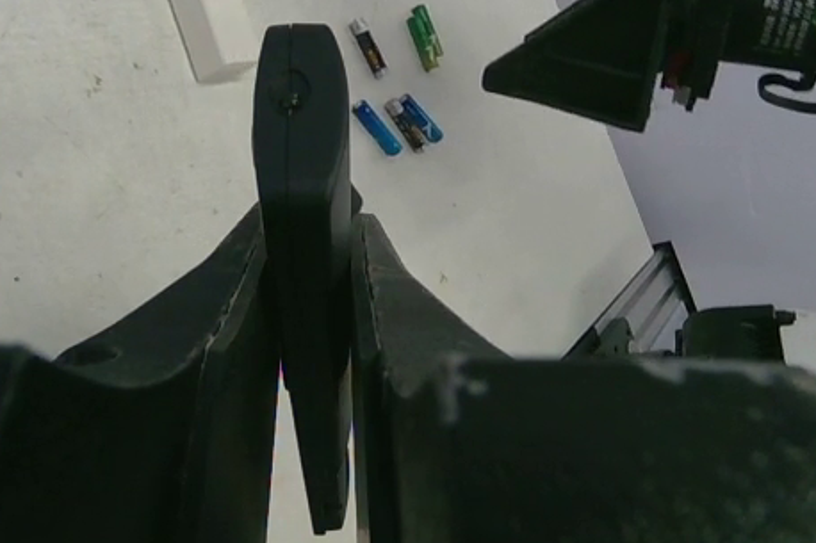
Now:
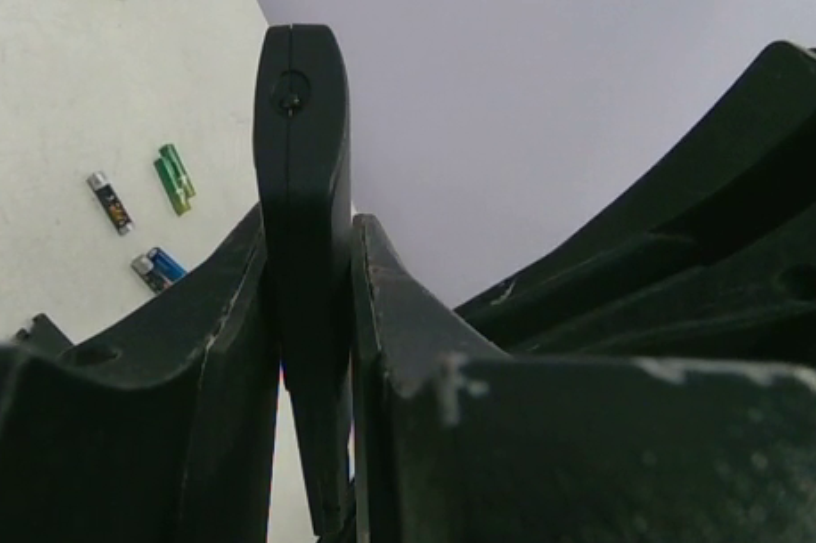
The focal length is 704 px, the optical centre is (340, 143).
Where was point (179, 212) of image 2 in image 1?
[426, 68]
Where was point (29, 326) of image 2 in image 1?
hidden
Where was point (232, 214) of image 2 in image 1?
[475, 80]
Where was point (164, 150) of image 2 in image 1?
[416, 10]
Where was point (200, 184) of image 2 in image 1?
[447, 45]
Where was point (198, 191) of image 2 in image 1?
[445, 51]
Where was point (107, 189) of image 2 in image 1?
[366, 35]
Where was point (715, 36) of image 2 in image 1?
out of view
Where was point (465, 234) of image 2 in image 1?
[716, 134]
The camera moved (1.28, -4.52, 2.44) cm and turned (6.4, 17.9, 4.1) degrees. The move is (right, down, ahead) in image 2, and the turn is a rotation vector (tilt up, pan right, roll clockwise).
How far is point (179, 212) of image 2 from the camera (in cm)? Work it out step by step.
Match in image 1: (426, 68)
Lens distortion: small
Corrected for the turn = (426, 68) rotated by (-6.4, -17.9, -4.1) degrees = (201, 149)
Shift in y = 149 - 212 = -63 px
Pixels from centre = 149 - 143 = 6 px
Depth = (focal length · move down - pixels from centre · move ahead) / shift = (704 · (-4.52) - 6 · 2.44) / (-63) = (-3182.08 - 14.64) / (-63) = -3196.72 / (-63) = 50.7 cm
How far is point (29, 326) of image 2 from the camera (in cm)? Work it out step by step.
Match in image 1: hidden, so can't triangulate
Estimated depth ≈ 35.3 cm
